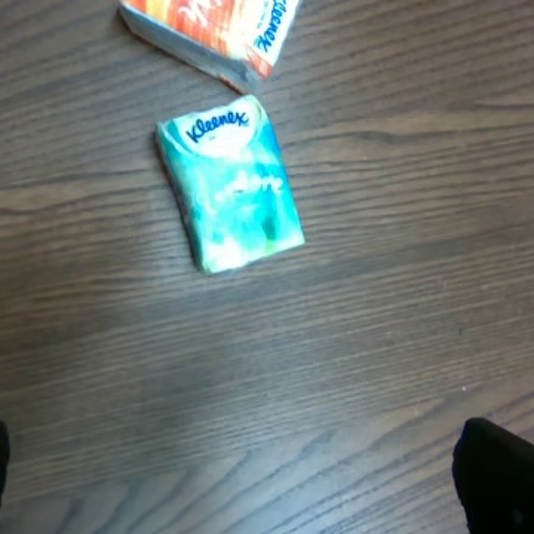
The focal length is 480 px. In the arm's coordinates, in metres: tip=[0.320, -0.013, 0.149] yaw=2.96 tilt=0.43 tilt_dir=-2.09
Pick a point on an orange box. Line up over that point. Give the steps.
Orange box: pixel (226, 34)
Where the gripper would land: (178, 318)
Gap right in the picture ≈ 0.018 m
Gap up in the picture ≈ 0.132 m
Picture right, in the arm's axes = (cos(yaw), sin(yaw)) = (cos(2.96), sin(2.96)) = (-0.984, 0.181)
Picture up, in the arm's axes = (-sin(yaw), cos(yaw)) = (-0.181, -0.984)
Move = gap right × picture right + gap up × picture up = 0.018 × (-0.984, 0.181) + 0.132 × (-0.181, -0.984) = (-0.042, -0.127) m
Goal = tip + move = (0.320, -0.013) + (-0.042, -0.127) = (0.278, -0.140) m
Distance to move = √((-0.042)² + (-0.127)²) = 0.134 m
Lined up already (within 0.02 m)? 0.134 ≥ 0.02, so no
